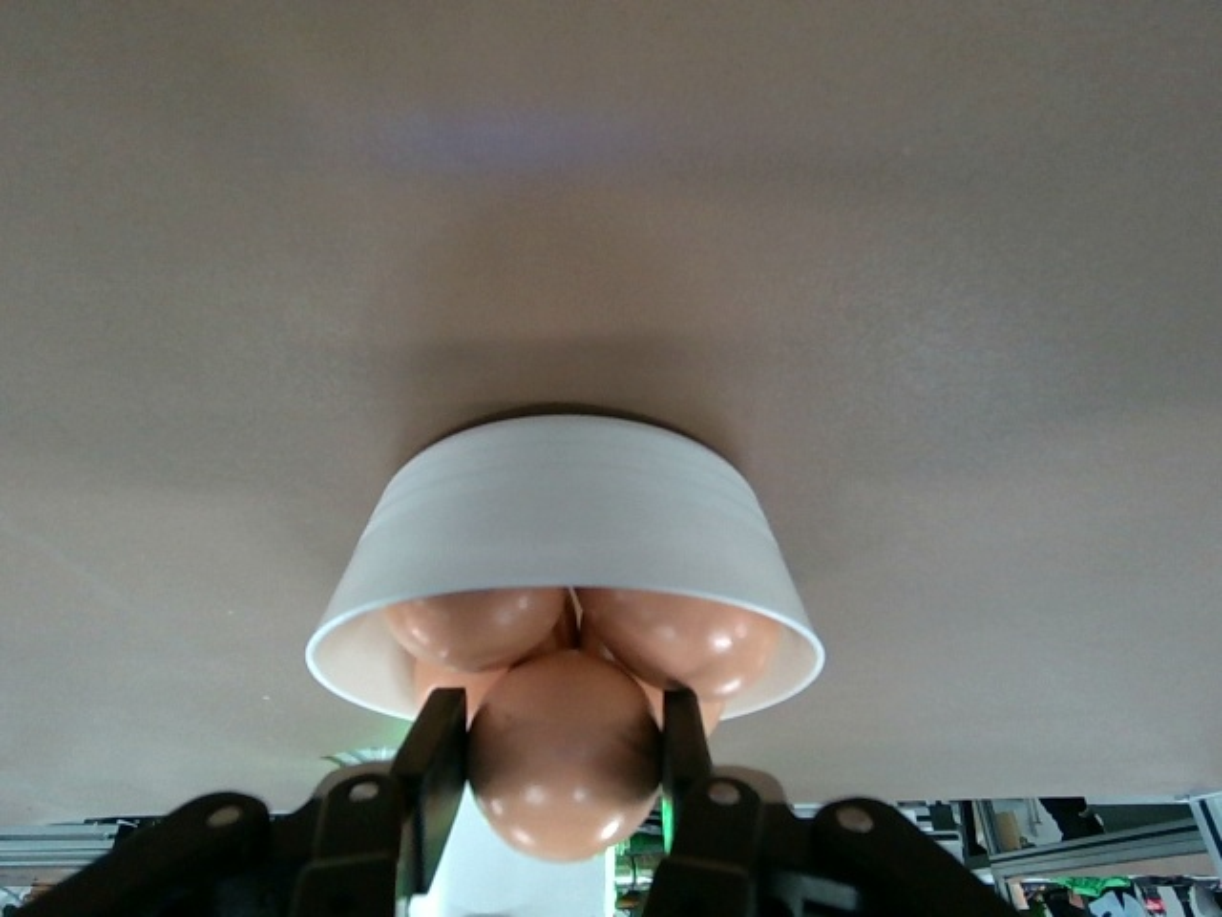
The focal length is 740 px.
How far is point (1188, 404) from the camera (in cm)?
16.0
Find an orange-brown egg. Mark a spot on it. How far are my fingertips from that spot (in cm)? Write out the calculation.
Where the fingertips would meet: pixel (566, 730), depth ≈ 16.4 cm
Orange-brown egg: pixel (701, 644), depth ≈ 14.2 cm
Forward = object depth - fingertip depth = 14.2 - 16.4 = -2.2 cm
Right of the fingertips ≈ 2.7 cm
Down from the fingertips ≈ -2.4 cm
Straight-line distance = sqrt(forward^2 + right^2 + down^2) = sqrt((-2.2)^2 + 2.7^2 + (-2.4)^2) = 4.2 cm
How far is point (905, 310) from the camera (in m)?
0.134
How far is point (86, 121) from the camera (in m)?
0.100
